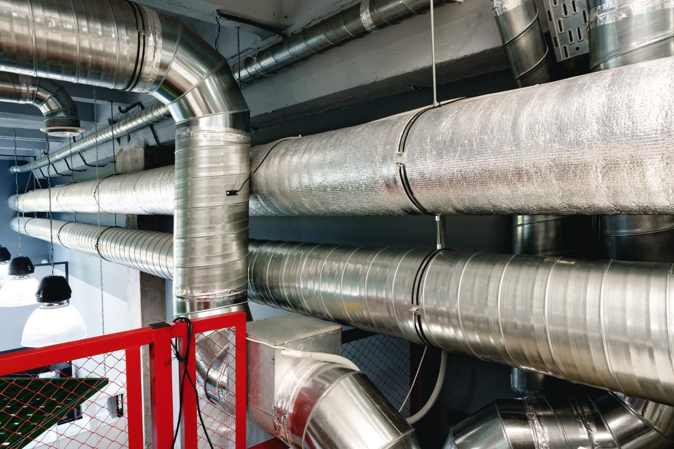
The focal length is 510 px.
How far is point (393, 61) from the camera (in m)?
2.709
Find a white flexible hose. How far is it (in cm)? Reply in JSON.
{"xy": [321, 357], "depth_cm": 216.3}
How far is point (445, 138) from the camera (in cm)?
198.0
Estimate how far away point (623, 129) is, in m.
1.636
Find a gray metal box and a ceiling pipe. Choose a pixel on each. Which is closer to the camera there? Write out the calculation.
Gray metal box: at (278, 363), depth ≈ 217.3 cm
Ceiling pipe: at (101, 137), depth ≈ 513.9 cm
Depths: 217.3 < 513.9
Closer to the camera: gray metal box
